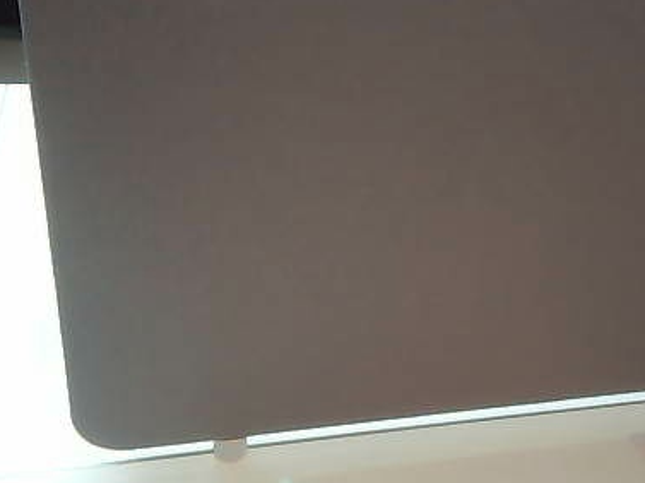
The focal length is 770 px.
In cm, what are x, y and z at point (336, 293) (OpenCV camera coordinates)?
(0.8, 3.2, 47.7)

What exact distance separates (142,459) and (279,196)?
0.23 m

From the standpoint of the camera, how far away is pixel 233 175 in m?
0.42

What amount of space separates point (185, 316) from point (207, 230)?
2.37 inches

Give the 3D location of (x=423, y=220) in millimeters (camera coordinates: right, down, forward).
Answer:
(60, -13, 463)

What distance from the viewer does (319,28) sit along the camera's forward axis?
1.263 ft

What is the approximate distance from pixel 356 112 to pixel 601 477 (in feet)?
1.08

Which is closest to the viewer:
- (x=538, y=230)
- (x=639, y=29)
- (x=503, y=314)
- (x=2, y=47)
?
(x=639, y=29)

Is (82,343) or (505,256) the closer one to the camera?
(82,343)

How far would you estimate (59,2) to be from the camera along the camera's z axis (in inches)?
13.82

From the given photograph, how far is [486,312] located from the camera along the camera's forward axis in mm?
517

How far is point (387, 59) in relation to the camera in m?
0.40

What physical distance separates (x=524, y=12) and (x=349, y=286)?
184 mm

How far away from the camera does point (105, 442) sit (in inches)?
19.65

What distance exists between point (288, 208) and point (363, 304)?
9.0 cm

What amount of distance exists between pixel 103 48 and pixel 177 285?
140mm

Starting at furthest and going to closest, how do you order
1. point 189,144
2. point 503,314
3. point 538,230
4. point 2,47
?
1. point 2,47
2. point 503,314
3. point 538,230
4. point 189,144

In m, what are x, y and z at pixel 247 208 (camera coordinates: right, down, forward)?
(-0.042, -0.018, 0.430)

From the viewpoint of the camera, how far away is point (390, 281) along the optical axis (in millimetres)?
483

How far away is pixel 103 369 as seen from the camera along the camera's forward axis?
1.527ft

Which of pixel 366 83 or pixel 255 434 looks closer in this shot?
pixel 366 83

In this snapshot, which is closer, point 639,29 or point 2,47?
point 639,29

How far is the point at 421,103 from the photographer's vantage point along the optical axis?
420 millimetres
